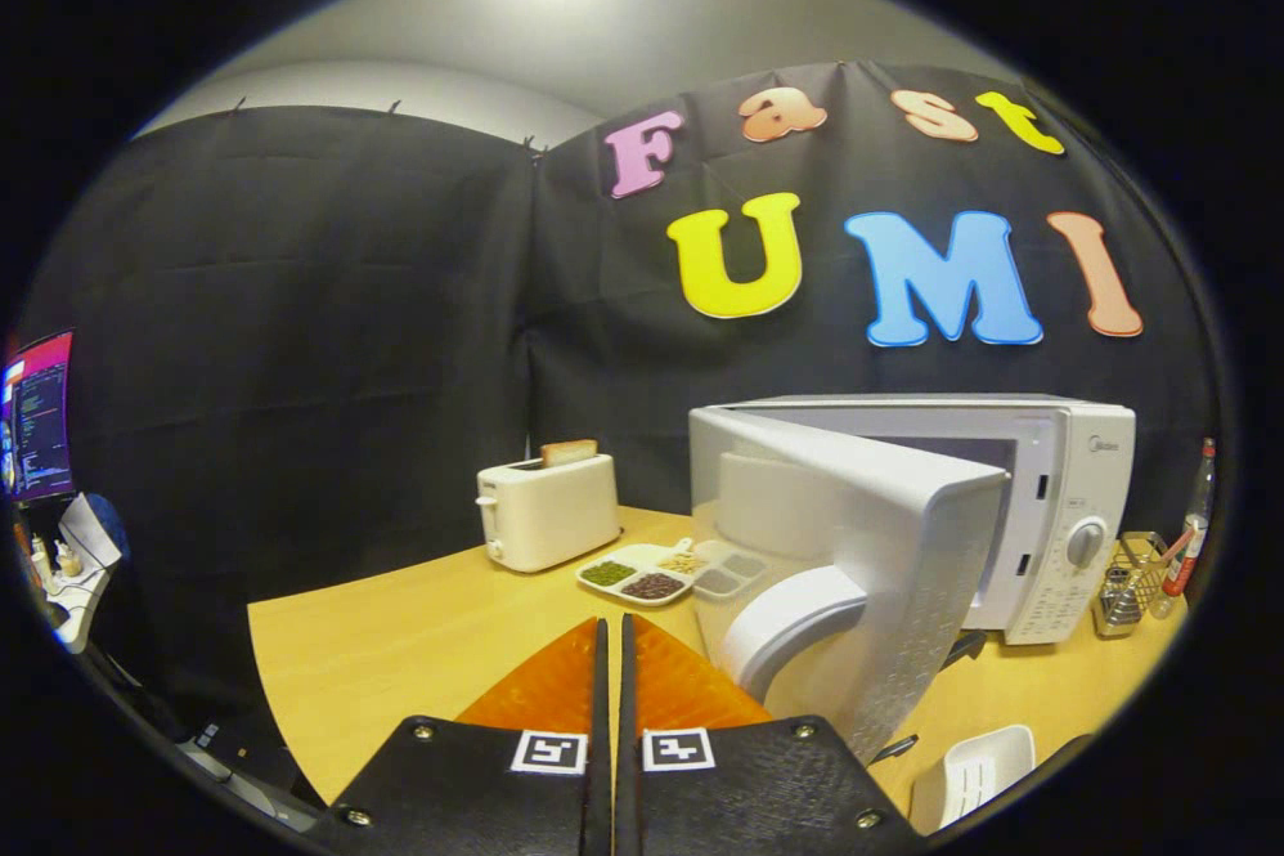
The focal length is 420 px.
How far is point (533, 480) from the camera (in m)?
0.563
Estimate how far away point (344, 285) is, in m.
0.752
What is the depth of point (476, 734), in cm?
6.5
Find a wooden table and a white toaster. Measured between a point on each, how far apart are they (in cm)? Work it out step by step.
Wooden table: pixel (389, 642), depth ≈ 38.0 cm
White toaster: pixel (547, 509), depth ≈ 58.1 cm
Offset across the image ≈ 22.3 cm
Depth offset = 58.1 − 38.0 = 20.1 cm
Straight-line distance = √(offset across the image² + depth offset²) = √(22.3² + 20.1²) = 30.0 cm
